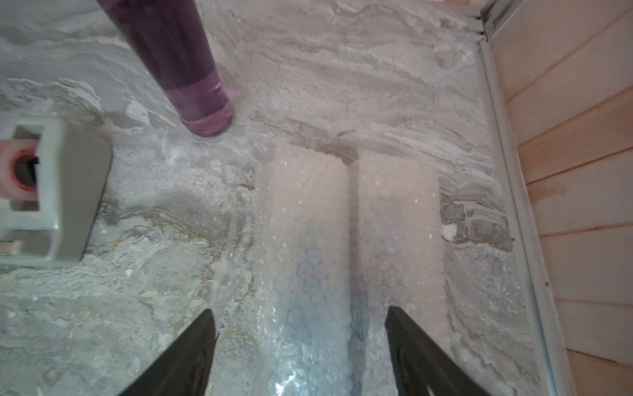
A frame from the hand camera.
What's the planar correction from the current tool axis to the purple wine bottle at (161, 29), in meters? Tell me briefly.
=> Shift 0.091 m to the left and 0.113 m up.
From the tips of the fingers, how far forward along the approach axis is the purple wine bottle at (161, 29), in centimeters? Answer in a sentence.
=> Counting only the direction the gripper points, the purple wine bottle at (161, 29) is ahead of the jaw tips by 10.5 cm.
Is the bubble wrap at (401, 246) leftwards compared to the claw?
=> no
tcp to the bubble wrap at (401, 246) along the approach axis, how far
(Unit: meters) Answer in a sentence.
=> To be level with the bubble wrap at (401, 246), the gripper must still advance 0.067 m.
